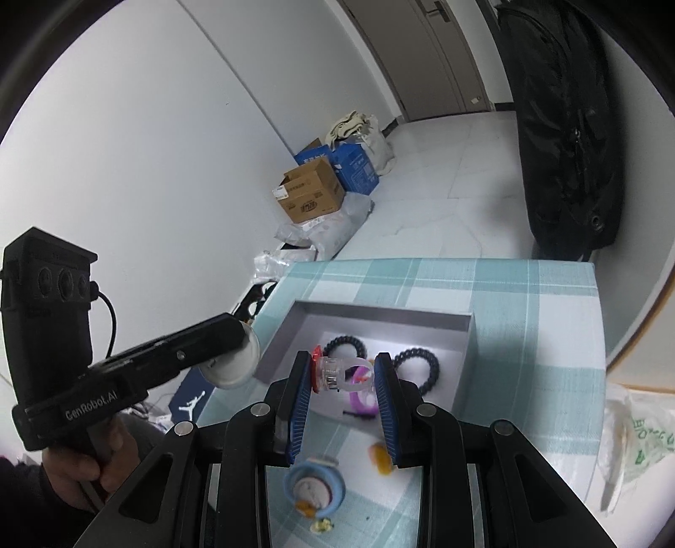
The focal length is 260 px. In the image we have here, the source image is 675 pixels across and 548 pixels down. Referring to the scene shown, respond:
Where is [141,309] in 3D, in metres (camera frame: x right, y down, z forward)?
(-0.798, 0.068, 0.789)

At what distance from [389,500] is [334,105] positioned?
1.929 metres

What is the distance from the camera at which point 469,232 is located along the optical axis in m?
0.873

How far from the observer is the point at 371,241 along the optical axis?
110.1 cm

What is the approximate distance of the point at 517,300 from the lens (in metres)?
0.213

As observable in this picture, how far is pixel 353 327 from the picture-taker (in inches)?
10.41

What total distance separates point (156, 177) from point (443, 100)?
2213 millimetres

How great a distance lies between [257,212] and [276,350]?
106.4cm

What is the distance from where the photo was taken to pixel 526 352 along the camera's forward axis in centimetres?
17.9

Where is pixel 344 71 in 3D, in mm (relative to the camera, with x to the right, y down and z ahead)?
(-6, -1680, 1443)

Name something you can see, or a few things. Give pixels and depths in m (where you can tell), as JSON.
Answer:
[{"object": "blue ring", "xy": [313, 484]}, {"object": "checked tablecloth", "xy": [549, 337], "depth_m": 0.173}, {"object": "grey box", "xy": [459, 334], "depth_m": 0.190}, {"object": "purple ring", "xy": [363, 399]}]

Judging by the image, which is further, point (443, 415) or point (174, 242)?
point (174, 242)

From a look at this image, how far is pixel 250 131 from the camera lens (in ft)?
3.394

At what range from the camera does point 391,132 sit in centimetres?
200.1

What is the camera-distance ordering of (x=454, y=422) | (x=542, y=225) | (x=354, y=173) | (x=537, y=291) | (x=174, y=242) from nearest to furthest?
1. (x=454, y=422)
2. (x=537, y=291)
3. (x=542, y=225)
4. (x=174, y=242)
5. (x=354, y=173)

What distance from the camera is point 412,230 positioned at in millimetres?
1025

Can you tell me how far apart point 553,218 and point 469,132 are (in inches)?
63.18

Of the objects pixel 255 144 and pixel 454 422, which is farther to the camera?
pixel 255 144
